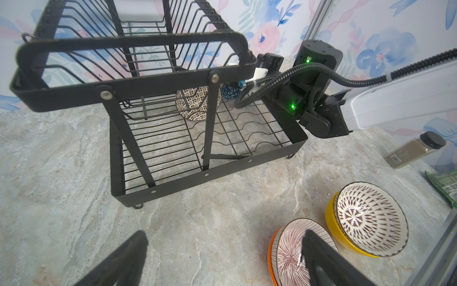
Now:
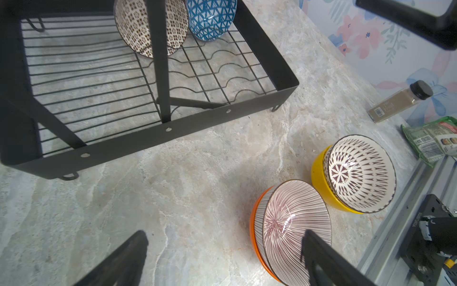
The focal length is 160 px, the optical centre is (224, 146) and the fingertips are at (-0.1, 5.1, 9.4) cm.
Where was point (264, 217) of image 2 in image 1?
[278, 247]
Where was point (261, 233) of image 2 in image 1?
[276, 264]
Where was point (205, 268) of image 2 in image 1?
out of view
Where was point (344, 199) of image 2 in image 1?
[358, 242]
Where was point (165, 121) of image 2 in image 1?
[205, 169]
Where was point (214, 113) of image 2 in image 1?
[239, 162]
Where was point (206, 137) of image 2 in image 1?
[232, 180]
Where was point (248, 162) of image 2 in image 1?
[267, 202]
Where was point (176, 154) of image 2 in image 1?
[209, 193]
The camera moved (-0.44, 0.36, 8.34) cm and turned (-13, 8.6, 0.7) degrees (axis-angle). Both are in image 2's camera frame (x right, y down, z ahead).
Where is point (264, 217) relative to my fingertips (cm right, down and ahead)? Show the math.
Same point in image 1: (278, 247)
Lens distortion: small, but non-square pixels can throw off triangulation
Depth ≈ 18.0 cm
Right of the camera ≈ 4.5 cm
Down from the camera ≈ 7.5 cm
From the fingertips = (right, down, depth) - fingertips = (4.5, 7.5, 18.0) - (-0.1, 5.1, 9.4) = (4.6, 2.4, 8.6) cm
Between the fingers? no
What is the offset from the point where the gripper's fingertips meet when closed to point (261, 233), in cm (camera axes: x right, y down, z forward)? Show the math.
Same point in image 1: (276, 264)
Lens distortion: small, but non-square pixels can throw off triangulation
Depth ≈ 17.8 cm
Right of the camera ≈ 4.1 cm
Down from the camera ≈ 9.1 cm
From the fingertips = (right, down, depth) - fingertips = (4.1, 9.1, 17.8) - (-0.1, 5.1, 9.4) = (4.2, 4.0, 8.4) cm
Between the fingers? no
